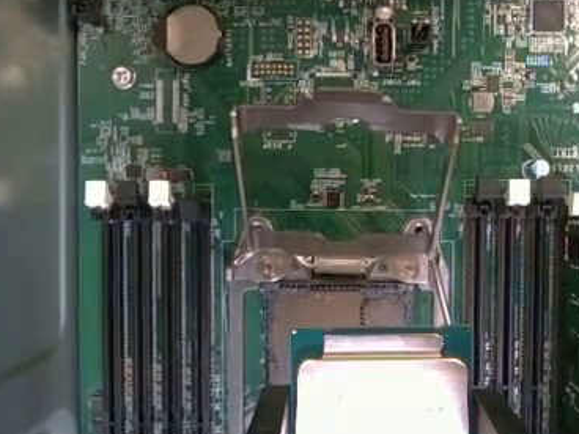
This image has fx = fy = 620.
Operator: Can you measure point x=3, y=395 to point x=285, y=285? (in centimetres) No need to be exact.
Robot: 9 centimetres
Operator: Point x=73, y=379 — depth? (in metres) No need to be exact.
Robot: 0.22 metres
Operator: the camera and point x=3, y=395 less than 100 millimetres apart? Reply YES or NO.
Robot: NO
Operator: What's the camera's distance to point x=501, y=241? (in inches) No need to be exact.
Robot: 8 inches
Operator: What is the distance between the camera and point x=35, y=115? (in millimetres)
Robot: 197 millimetres
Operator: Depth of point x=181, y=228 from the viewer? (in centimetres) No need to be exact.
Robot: 22 centimetres
